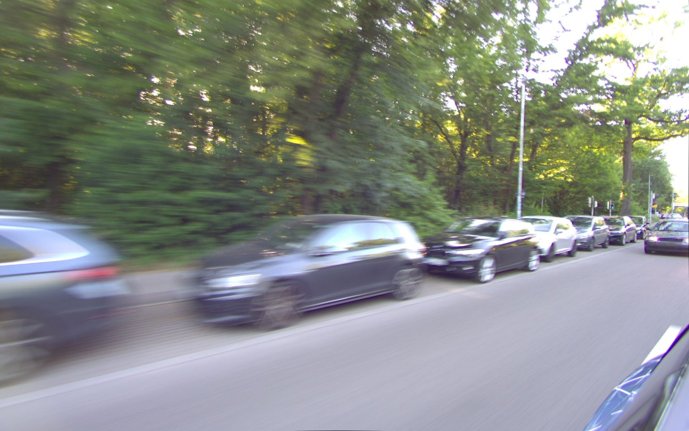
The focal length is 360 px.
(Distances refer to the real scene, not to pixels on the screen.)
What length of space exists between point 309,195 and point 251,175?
374 centimetres

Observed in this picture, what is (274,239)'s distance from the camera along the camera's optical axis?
560cm

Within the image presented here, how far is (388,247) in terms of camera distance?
19.8 feet

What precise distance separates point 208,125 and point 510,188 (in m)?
19.7

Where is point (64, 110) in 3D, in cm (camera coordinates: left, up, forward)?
(766, 269, 989)

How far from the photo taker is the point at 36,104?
925 cm

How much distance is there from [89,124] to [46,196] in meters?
4.16

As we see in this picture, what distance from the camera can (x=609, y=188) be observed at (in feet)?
146

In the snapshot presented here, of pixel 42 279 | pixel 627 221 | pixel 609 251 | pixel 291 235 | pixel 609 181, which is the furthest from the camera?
pixel 609 181

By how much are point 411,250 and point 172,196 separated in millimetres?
5488

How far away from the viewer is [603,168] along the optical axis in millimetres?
42263

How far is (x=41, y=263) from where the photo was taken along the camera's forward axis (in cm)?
322

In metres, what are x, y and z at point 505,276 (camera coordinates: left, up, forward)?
(-4.02, -1.51, 8.67)

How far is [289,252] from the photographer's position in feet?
16.1

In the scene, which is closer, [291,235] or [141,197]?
[291,235]

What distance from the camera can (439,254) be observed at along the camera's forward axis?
8.07 m

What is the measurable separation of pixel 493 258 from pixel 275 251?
533 centimetres

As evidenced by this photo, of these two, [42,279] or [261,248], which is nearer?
[42,279]

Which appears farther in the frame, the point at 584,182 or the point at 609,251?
the point at 584,182

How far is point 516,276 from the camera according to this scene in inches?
342

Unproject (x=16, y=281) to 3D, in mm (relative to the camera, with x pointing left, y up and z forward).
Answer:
(2821, -586, 3109)

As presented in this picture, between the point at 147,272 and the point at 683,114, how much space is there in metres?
36.7

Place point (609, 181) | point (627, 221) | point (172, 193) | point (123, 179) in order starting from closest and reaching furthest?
point (123, 179), point (172, 193), point (627, 221), point (609, 181)
